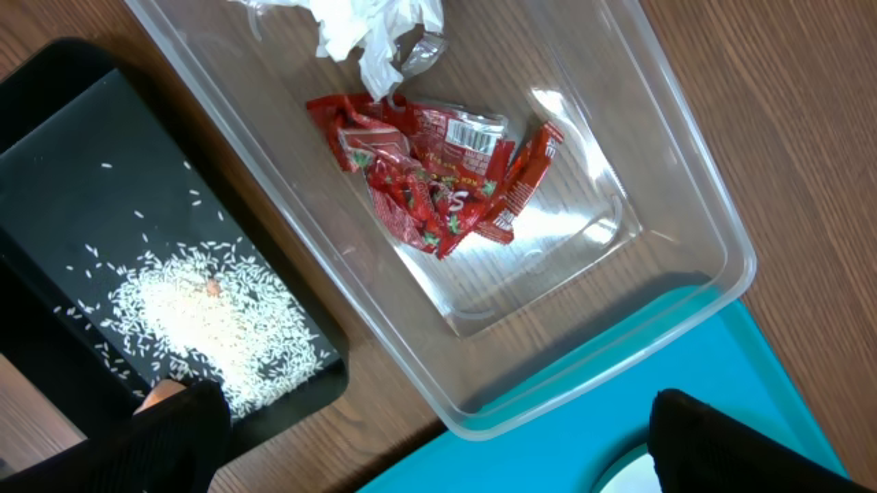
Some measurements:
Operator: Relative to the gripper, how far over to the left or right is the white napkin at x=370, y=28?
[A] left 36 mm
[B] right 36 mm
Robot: [A]
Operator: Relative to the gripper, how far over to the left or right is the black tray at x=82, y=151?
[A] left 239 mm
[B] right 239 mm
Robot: [A]
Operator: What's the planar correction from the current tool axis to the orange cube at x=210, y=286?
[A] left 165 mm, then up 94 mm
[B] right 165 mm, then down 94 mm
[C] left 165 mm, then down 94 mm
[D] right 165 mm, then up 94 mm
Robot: [C]
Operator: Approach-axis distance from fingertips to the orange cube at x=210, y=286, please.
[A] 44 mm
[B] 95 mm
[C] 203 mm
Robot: [C]
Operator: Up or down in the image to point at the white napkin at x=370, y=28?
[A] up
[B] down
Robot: [A]
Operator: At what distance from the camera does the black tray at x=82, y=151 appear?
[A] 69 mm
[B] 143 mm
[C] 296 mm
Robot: [C]
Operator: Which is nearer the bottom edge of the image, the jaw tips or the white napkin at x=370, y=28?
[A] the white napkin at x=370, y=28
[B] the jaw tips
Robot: [B]
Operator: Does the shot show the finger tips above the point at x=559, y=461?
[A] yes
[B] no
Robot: [A]
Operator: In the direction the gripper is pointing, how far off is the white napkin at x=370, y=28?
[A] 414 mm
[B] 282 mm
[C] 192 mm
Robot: [C]
